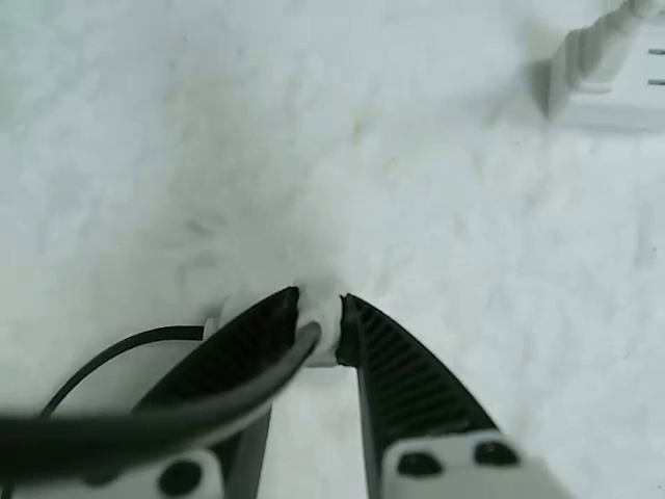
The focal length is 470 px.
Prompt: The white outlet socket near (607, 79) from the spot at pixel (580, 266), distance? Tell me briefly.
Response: Close to 6.6 cm.

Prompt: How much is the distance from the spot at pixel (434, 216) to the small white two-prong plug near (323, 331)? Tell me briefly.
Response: I get 8.1 cm.

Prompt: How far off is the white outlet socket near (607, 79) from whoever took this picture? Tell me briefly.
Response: The white outlet socket near (607, 79) sits about 16.2 cm away.

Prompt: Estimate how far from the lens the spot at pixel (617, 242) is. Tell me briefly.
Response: 17.4 cm, roughly.

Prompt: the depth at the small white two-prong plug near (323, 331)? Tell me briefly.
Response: Depth: 12.4 cm.

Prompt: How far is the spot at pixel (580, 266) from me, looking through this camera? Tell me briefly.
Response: That's 17.4 cm.

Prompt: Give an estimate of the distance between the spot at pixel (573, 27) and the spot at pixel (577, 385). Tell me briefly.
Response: About 14.2 cm, straight-line.

